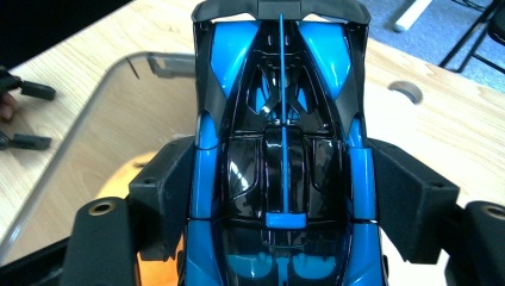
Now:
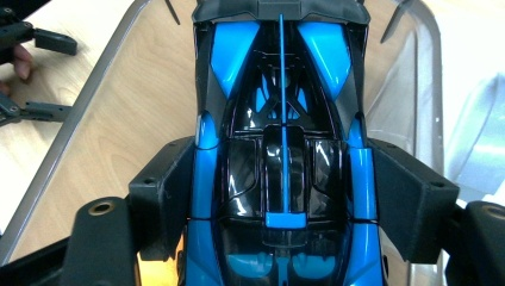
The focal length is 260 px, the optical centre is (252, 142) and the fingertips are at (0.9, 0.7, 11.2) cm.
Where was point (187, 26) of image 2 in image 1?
[146, 81]
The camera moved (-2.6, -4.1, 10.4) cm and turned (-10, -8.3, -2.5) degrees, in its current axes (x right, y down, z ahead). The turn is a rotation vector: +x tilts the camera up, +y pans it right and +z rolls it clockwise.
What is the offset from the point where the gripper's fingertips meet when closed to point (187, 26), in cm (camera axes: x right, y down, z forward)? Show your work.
In image 1: (146, 81)
Lens distortion: small
Corrected for the turn = (146, 81) rotated by (10, 8.3, 2.5) degrees = (187, 31)
Parallax in y = 31 − 26 = 5 px, too small to triangulate
Depth by eye ≈ 31.4 cm
Right of the camera = (x − centre x) × depth / focal length = (187 − 252) × 31.4 / 260 = -7.8 cm
Down from the camera = (y − centre y) × depth / focal length = (26 − 142) × 31.4 / 260 = -14.0 cm
From the fingertips = (right, down, depth) − fingertips = (-7.8, -14.0, 31.4) − (0.9, 0.7, 11.2) = (-8.7, -14.7, 20.2) cm
Between the fingers? no
